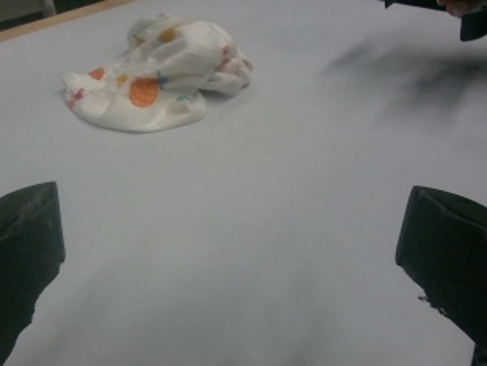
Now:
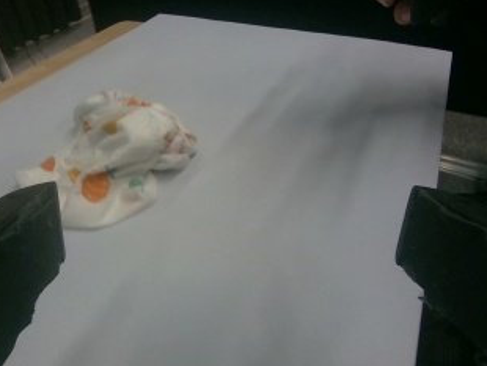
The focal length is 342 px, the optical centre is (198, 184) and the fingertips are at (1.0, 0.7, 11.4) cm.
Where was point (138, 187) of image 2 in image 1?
[186, 101]
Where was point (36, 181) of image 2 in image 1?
[83, 84]
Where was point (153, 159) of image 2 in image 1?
[206, 75]
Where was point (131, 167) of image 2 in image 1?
[182, 80]
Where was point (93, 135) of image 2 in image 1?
[146, 46]
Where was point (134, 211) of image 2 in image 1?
[179, 122]
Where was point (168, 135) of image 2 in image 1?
[227, 51]
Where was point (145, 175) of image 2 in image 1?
[194, 94]
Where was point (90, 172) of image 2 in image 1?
[140, 75]
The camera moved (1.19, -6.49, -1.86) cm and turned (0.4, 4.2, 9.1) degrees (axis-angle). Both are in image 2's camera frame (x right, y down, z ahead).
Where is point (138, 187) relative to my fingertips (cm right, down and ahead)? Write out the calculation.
Same point in image 1: (186, 101)
Lens distortion: small
With the camera's turn undone = (186, 101) rotated by (-0.4, -4.2, -9.1) degrees = (148, 108)
Shift in y = 108 - 187 = -79 px
Pixels from centre = 108 - 184 = -76 px
Depth = (focal length × move down - pixels from centre × move ahead) / shift = (342 × (-6.49) - (-76) × (-1.86)) / (-79) = (-2219.58 - 141.36) / (-79) = -2360.94 / (-79) = 29.9 cm
Right of the camera = (x - centre x) × depth / focal length = (138 - 198) × 29.9 / 342 = -5.2 cm
Down from the camera = (y - centre y) × depth / focal length = (187 - 184) × 29.9 / 342 = 0.3 cm
From the fingertips = (right, down, depth) - fingertips = (-5.2, 0.3, 29.9) - (1.0, 0.7, 11.4) = (-6.2, -0.4, 18.5) cm
Would the fingertips close on that exact spot? no
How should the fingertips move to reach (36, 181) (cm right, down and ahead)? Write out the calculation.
Same point in image 1: (83, 84)
Lens distortion: small
With the camera's turn undone = (83, 84) rotated by (-0.4, -4.2, -9.1) degrees = (40, 106)
Shift in y = 106 - 181 = -75 px
Pixels from centre = 106 - 184 = -78 px
Depth = (focal length × move down - pixels from centre × move ahead) / shift = (342 × (-6.49) - (-78) × (-1.86)) / (-75) = (-2219.58 - 145.08) / (-75) = -2364.66 / (-75) = 31.5 cm
Right of the camera = (x - centre x) × depth / focal length = (36 - 198) × 31.5 / 342 = -14.9 cm
Down from the camera = (y - centre y) × depth / focal length = (181 - 184) × 31.5 / 342 = -0.3 cm
From the fingertips = (right, down, depth) - fingertips = (-14.9, -0.3, 31.5) - (1.0, 0.7, 11.4) = (-15.9, -1.0, 20.1) cm
Would the fingertips close on that exact spot? no
